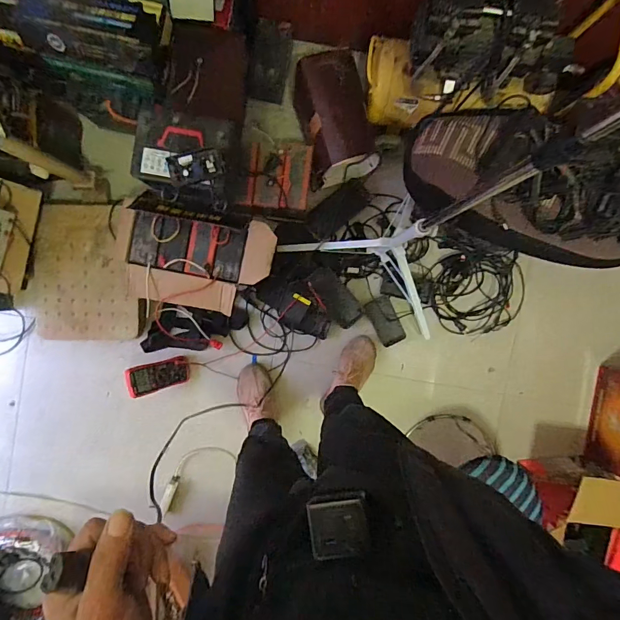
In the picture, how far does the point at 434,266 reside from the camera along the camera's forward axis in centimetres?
130.6

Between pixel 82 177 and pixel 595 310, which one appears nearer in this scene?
pixel 82 177

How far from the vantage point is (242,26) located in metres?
1.103

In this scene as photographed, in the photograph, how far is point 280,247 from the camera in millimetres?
1262

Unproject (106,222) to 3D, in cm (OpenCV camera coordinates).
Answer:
(-60.4, -25.9, 119.8)

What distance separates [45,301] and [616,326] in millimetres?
1791

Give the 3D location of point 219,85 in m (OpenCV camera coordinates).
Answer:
(-0.254, -0.633, 1.135)

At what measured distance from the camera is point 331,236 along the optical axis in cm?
129.1

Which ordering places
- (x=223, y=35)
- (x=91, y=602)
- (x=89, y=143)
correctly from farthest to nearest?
1. (x=89, y=143)
2. (x=223, y=35)
3. (x=91, y=602)

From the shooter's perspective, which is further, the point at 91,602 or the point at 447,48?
the point at 447,48

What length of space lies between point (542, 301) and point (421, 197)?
597 mm

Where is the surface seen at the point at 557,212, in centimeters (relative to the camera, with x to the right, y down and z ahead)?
(58.4, -23.1, 95.2)

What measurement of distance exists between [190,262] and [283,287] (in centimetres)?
30.8

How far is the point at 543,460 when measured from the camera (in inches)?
53.30

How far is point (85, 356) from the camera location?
128.5cm

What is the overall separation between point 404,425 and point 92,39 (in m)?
1.350

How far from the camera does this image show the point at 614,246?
3.151ft

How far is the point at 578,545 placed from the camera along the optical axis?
122.3 cm

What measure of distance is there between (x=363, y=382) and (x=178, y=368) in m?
0.600

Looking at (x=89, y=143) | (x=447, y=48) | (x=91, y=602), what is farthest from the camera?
(x=89, y=143)

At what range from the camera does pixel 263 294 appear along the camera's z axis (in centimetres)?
127.7

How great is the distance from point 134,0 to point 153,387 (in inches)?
38.76

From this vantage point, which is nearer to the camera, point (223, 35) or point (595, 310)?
point (223, 35)
